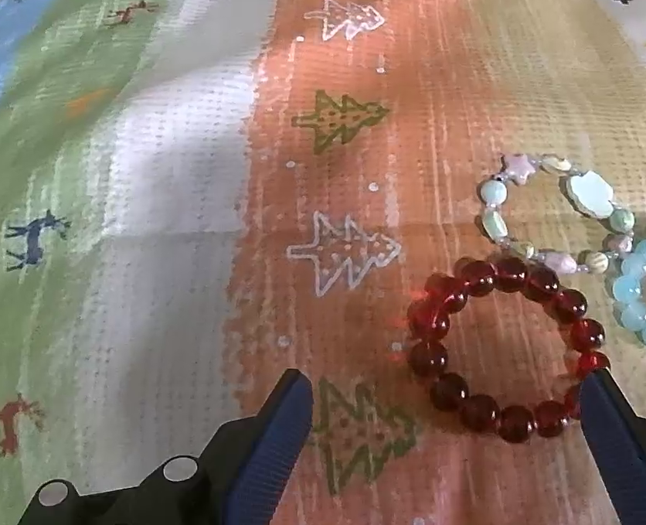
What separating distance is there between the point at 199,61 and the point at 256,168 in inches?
3.16

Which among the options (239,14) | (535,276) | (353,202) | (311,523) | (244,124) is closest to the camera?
(311,523)

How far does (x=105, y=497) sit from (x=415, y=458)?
10.2 centimetres

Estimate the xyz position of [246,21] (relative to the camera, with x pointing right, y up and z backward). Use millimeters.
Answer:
(-49, 131, -239)

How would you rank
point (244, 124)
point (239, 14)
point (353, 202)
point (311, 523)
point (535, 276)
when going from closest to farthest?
1. point (311, 523)
2. point (535, 276)
3. point (353, 202)
4. point (244, 124)
5. point (239, 14)

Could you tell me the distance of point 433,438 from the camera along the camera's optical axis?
0.487 feet

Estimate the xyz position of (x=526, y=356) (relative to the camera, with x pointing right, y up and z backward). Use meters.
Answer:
(0.072, -0.034, -0.156)

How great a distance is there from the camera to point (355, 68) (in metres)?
0.219

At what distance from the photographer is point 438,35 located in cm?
22.7

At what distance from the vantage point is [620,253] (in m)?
0.166

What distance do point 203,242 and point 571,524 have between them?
17.1 centimetres

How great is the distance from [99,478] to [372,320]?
0.389 ft

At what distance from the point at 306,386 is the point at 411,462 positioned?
0.177ft

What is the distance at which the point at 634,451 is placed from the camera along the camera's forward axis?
0.230 ft

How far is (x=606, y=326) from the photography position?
0.156 metres

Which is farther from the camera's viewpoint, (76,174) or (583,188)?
(76,174)

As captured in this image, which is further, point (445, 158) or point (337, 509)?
point (445, 158)

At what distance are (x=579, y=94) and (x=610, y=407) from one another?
0.586 feet

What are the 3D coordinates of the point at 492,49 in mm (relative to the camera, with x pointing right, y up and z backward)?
(84, 113, -220)

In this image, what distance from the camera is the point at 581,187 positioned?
0.176 metres

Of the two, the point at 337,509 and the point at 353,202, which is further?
the point at 353,202

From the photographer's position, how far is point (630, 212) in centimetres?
16.9

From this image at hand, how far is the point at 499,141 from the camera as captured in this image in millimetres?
194
